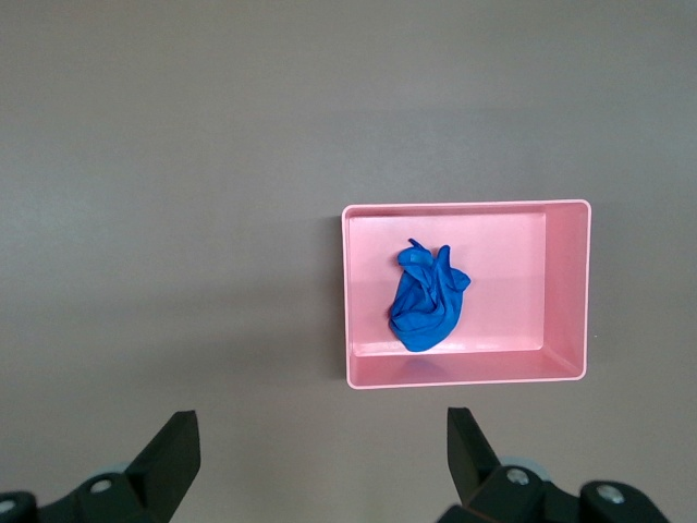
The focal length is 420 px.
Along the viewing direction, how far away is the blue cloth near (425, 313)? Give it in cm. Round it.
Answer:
The camera is separated from the blue cloth near (425, 313) by 61 cm.
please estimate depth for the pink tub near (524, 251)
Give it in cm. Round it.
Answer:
The depth of the pink tub near (524, 251) is 64 cm.
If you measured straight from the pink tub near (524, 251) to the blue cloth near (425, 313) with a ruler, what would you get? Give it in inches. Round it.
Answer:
Measured point to point, the pink tub near (524, 251) and the blue cloth near (425, 313) are 7 in apart.
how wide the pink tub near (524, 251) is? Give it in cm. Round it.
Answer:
The pink tub near (524, 251) has a width of 33 cm.
